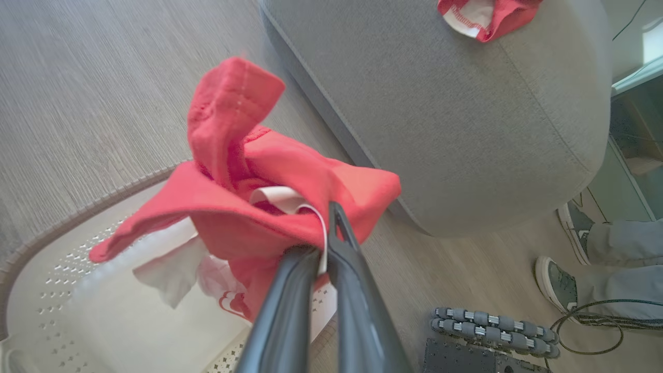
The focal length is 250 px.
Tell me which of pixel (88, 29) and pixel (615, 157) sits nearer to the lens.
The nearer one is pixel (88, 29).

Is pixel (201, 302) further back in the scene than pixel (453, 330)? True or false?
False

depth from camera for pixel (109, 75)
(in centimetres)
38.1 centimeters or so.

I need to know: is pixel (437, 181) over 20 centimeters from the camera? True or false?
True

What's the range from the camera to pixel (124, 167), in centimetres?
Approximately 35.5 centimeters.

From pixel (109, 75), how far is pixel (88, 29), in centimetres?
I'd say 9.1 centimeters.

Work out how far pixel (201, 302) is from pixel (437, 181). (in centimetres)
Straight line: 34.2 centimeters.

